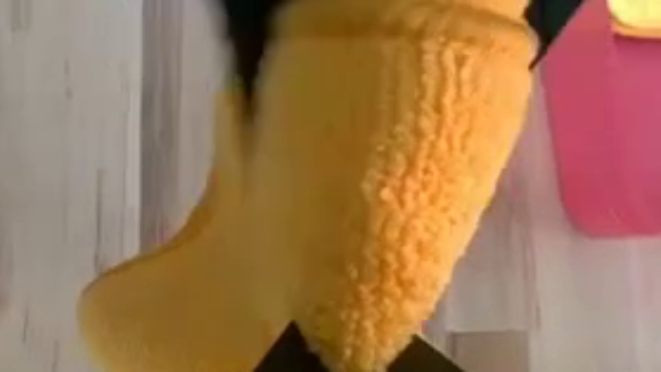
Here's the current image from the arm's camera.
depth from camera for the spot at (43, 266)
31.0 cm
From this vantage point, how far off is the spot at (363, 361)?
8.8 cm
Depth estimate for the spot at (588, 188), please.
35.8 cm
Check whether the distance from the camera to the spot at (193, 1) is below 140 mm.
no
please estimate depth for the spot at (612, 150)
35.8 cm
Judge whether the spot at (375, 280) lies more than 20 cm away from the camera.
no
